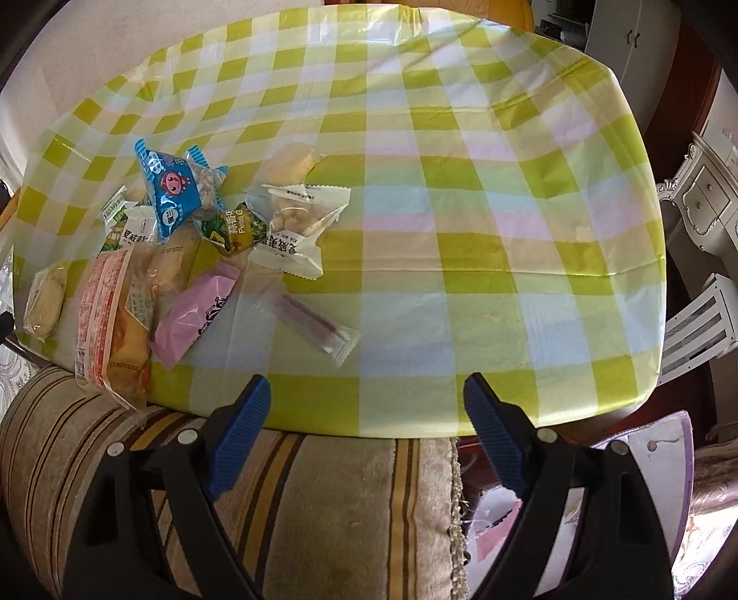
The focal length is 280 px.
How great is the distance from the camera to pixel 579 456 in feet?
0.19

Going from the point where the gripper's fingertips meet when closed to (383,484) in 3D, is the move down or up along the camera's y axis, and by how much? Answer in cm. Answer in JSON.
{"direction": "down", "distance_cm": 5.6}

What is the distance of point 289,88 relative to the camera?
352 millimetres

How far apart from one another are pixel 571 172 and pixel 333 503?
34.4 centimetres

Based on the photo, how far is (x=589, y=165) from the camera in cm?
19.9

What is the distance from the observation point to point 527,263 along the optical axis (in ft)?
0.66

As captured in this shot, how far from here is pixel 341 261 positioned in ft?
0.66

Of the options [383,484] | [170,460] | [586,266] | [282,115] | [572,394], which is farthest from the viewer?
[282,115]

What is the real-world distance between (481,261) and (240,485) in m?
0.21

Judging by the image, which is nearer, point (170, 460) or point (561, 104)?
point (170, 460)

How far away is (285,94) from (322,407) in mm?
450

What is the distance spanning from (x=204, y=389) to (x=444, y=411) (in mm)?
151

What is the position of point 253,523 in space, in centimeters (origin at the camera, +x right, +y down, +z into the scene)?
(-5.0, 9.7, 9.1)

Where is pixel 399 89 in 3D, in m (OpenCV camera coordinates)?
(0.046, -0.312, 0.327)

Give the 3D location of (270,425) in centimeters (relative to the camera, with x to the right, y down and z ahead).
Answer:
(-5.8, 7.2, 15.1)

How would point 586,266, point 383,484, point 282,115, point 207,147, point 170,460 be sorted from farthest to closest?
point 282,115
point 207,147
point 586,266
point 383,484
point 170,460

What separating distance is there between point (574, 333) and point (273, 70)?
57.4 cm

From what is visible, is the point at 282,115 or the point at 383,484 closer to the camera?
the point at 383,484

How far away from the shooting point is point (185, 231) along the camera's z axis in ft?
0.66

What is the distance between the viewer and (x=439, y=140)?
0.910 feet

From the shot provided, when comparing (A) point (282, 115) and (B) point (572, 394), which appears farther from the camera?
(A) point (282, 115)

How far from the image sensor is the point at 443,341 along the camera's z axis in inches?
6.77

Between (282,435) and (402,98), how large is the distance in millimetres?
414

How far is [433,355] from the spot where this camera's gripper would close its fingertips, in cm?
5.5

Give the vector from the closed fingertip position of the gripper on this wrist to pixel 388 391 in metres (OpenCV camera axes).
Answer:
(0.011, 0.014, 0.029)

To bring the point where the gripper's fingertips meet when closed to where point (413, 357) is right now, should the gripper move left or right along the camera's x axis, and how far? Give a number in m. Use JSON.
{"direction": "right", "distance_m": 0.027}

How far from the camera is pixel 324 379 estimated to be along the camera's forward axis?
6.38 inches
